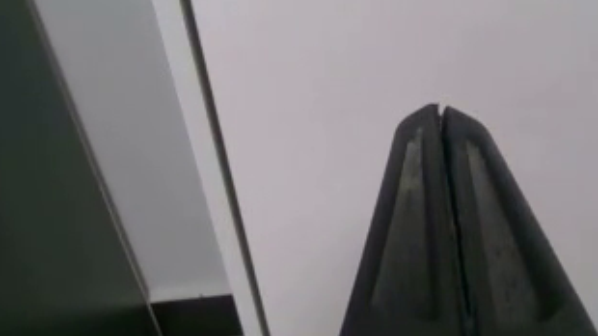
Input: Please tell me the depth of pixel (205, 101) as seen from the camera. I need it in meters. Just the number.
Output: 0.260
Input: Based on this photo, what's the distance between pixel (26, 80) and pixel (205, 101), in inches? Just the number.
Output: 11.8
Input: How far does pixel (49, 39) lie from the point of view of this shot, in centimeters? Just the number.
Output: 54.2
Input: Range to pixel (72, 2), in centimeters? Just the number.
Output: 51.9
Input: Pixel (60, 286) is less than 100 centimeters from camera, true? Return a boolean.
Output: true
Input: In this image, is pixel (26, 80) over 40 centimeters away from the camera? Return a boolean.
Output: true
